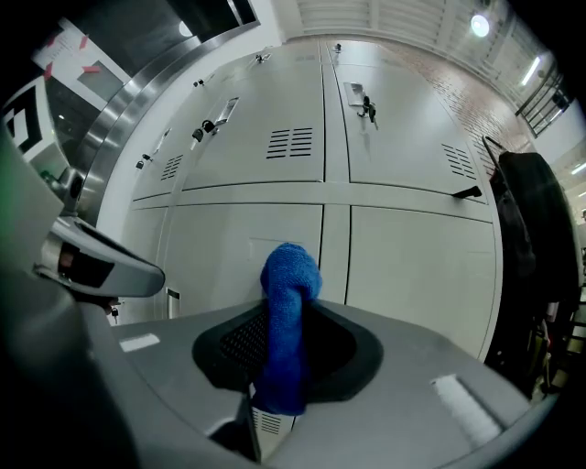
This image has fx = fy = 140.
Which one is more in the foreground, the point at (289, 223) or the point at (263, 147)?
point at (289, 223)
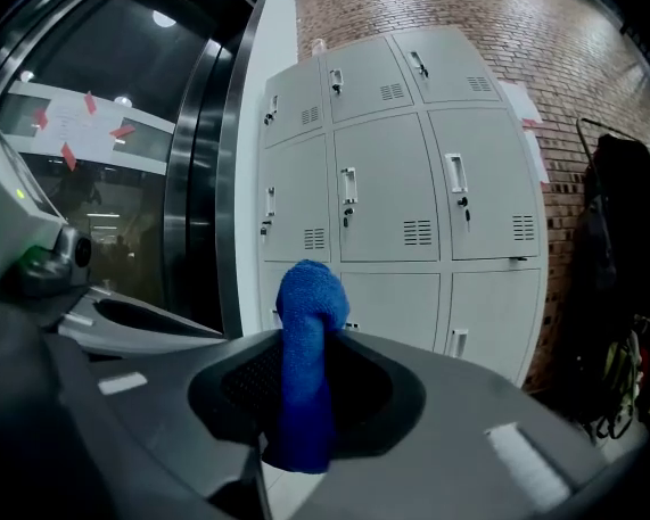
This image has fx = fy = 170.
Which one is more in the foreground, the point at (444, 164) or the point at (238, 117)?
point at (444, 164)
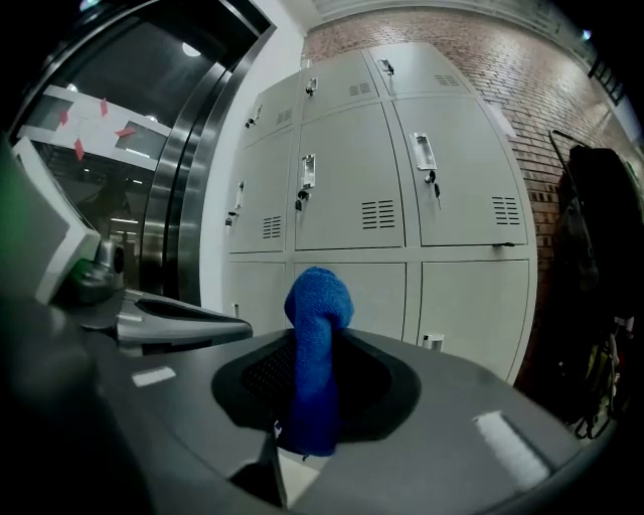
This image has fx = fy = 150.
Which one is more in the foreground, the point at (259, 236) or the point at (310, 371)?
point at (310, 371)
